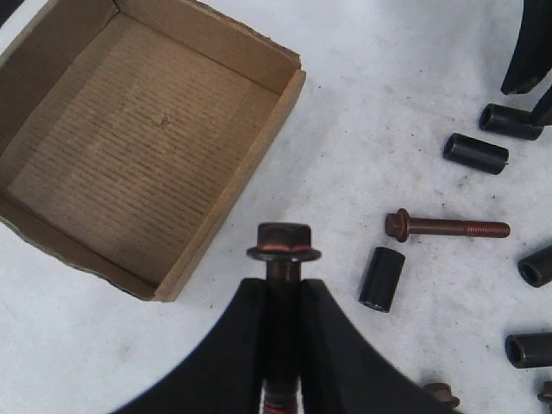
Which one is farther, camera-wise: point 215,373 or the cardboard box at 234,185? -> The cardboard box at 234,185
Is point 360,285 farther from the camera than the rusty bolt at 284,260? -> Yes
Depth estimate for point 485,46, please. -> Approx. 11.9 inches
What is the distance between the camera and point 444,41? -> Approx. 11.9 inches
In three-dimensional space, how far apart are the rusty bolt at 284,260 and the cardboard box at 234,185? -> Approx. 4.9 inches
